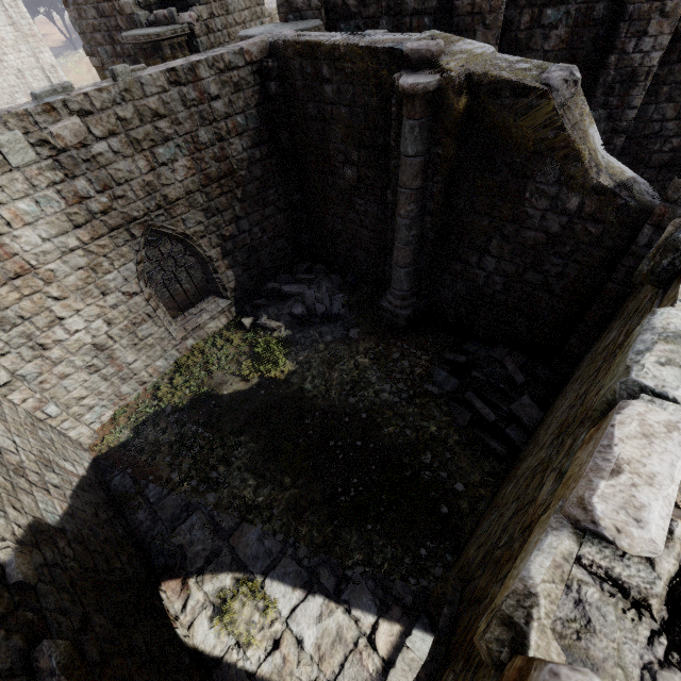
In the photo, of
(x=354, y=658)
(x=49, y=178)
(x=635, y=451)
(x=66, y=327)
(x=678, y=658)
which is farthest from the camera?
(x=66, y=327)

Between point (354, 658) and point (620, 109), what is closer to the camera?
point (354, 658)

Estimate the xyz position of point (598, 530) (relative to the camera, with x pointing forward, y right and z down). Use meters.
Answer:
(1.20, 0.91, 0.67)

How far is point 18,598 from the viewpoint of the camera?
3.49 m

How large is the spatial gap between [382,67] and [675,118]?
33.6 feet

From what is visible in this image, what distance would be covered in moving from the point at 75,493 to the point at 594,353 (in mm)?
9611

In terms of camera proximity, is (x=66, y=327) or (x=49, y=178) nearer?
(x=49, y=178)

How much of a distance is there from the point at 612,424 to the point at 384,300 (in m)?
8.63

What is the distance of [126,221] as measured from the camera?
7660mm

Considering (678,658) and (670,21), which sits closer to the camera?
(678,658)

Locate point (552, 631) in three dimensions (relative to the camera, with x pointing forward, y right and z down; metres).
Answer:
(1.08, 0.67, 0.92)

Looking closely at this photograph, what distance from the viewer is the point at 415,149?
265 inches

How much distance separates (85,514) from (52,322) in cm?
415

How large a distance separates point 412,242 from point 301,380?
471cm

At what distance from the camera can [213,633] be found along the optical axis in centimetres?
623

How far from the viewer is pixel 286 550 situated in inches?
278

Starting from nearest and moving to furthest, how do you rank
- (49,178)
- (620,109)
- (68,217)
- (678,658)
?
1. (678,658)
2. (49,178)
3. (68,217)
4. (620,109)

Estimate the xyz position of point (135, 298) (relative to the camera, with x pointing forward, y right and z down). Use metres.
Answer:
(8.71, -5.24, -1.08)

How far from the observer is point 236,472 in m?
8.20

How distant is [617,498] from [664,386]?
70 cm

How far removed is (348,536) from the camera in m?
7.09

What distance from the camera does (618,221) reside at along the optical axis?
5.73 m

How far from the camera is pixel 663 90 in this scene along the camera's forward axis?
32.9 ft
